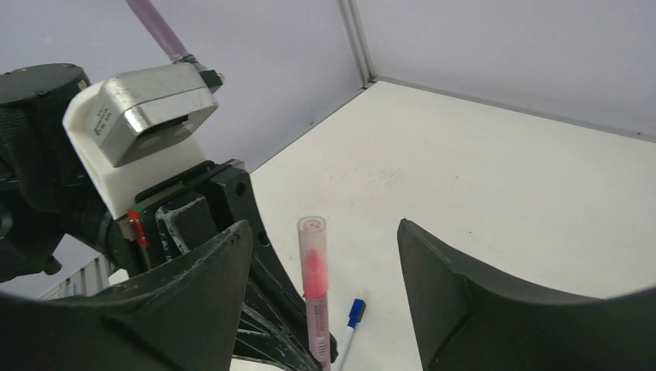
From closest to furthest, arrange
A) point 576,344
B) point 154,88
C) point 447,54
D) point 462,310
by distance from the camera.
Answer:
point 576,344 < point 462,310 < point 154,88 < point 447,54

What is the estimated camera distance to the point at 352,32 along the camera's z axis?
0.774m

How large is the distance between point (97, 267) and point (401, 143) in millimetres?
624

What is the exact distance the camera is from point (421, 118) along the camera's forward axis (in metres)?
0.625

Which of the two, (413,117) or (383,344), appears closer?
(383,344)

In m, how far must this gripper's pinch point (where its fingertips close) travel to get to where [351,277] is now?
0.298

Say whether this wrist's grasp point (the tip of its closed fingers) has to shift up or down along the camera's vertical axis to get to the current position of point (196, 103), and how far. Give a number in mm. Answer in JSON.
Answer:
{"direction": "up", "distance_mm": 53}

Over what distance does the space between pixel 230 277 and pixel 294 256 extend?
0.377 metres

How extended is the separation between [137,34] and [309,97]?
375 mm

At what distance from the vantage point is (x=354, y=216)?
1.653 ft

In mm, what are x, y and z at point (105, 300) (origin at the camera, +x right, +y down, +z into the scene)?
(-43, 22, 64)

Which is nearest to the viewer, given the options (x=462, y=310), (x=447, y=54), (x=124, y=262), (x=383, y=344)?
(x=462, y=310)

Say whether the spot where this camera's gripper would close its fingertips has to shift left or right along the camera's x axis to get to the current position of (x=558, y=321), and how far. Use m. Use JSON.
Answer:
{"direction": "right", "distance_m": 0.034}

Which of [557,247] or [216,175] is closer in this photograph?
[216,175]

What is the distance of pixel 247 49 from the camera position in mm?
675

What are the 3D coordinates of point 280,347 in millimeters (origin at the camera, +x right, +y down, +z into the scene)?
(-25, 84, 176)

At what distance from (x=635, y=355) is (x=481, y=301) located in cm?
3.1

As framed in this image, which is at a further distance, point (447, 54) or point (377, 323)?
point (447, 54)

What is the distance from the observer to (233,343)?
0.119 m

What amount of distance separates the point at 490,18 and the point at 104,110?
563mm

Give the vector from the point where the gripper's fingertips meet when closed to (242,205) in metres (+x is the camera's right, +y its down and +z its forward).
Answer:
(-0.046, -0.009, 0.034)

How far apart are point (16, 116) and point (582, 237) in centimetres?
48.9

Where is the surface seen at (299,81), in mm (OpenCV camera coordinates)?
(-67, -249, 775)

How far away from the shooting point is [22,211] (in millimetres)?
204

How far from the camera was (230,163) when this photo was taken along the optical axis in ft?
0.650

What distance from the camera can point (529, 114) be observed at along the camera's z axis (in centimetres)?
56.1

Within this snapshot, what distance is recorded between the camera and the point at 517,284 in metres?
0.079
